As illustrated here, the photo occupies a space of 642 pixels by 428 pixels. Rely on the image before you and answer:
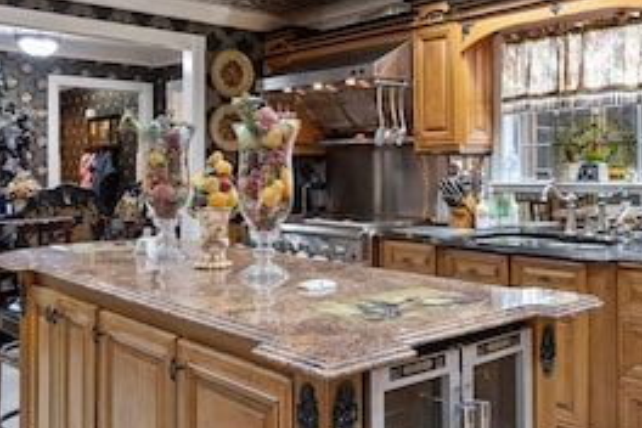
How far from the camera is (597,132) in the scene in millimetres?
4140

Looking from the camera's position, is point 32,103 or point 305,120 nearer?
point 305,120

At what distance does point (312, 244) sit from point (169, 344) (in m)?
2.95

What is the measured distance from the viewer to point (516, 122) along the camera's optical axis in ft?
15.0

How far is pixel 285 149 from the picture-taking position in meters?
2.29

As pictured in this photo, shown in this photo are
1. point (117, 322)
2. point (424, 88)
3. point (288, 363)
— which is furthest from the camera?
point (424, 88)

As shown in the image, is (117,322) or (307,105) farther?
(307,105)

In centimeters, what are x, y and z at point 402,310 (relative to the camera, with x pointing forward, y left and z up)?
(181, -22, -25)

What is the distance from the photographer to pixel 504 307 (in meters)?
1.77

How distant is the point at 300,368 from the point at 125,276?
1.24 m

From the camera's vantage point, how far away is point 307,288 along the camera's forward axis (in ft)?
7.08

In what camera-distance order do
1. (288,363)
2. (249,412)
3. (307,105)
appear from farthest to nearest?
(307,105) > (249,412) > (288,363)

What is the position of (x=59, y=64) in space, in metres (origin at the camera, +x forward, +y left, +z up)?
(8.36, 3.00, 1.75)

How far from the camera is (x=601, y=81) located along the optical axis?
3.98m

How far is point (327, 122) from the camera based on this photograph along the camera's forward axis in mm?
5517

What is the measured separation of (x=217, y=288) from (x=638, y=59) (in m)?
2.89

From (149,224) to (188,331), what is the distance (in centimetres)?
247

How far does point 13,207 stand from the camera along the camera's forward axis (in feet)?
22.3

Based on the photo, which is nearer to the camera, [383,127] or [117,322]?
[117,322]

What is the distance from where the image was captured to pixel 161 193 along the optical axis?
2879 mm

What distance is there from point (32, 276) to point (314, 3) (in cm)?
365

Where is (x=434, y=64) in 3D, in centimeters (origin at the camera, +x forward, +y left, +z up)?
(454, -76, 100)

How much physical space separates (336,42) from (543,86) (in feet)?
5.61
